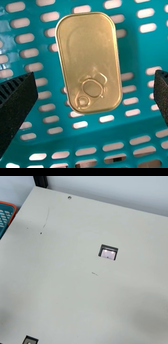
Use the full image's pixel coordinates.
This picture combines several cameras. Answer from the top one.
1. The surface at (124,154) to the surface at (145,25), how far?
15.3 cm.
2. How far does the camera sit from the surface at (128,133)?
22.7 cm.
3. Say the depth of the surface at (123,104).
23.6 cm.
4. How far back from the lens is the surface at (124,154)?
20.6 cm.
